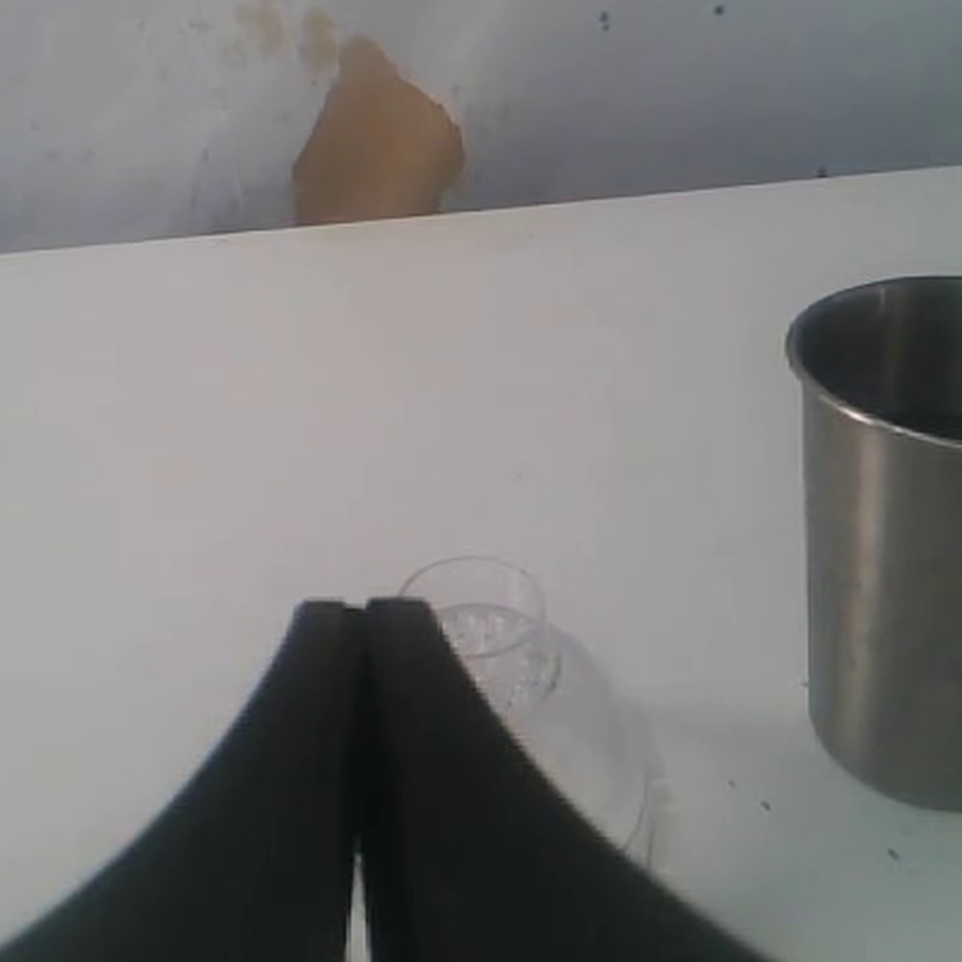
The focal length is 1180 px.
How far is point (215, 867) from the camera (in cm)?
7.1
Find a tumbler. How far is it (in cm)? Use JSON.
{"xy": [960, 551], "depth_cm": 27.5}
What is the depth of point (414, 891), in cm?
7.1
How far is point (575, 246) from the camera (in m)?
0.667
